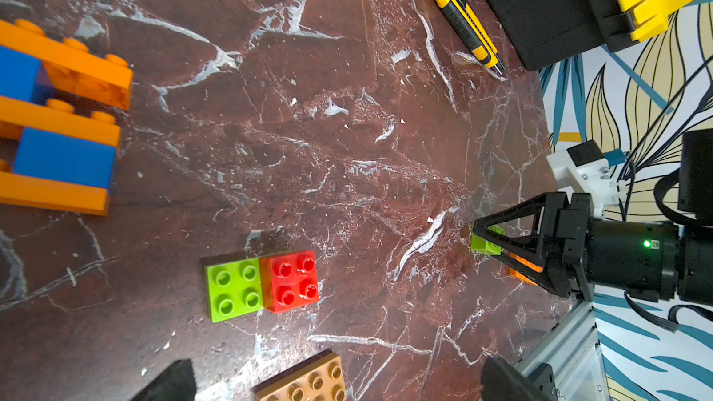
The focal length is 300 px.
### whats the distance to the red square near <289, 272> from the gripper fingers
Close to 9.5cm.

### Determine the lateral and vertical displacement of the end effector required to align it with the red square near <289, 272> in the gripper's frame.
It's 2.9cm left and 3.2cm down in the gripper's frame.

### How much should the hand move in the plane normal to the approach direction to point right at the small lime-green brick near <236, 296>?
Move the gripper 6.3cm left and 4.6cm down.

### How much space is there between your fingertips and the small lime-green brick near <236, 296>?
11.1cm away.

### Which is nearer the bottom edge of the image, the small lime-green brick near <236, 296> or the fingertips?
The fingertips are closer to the bottom edge than the small lime-green brick near <236, 296>.

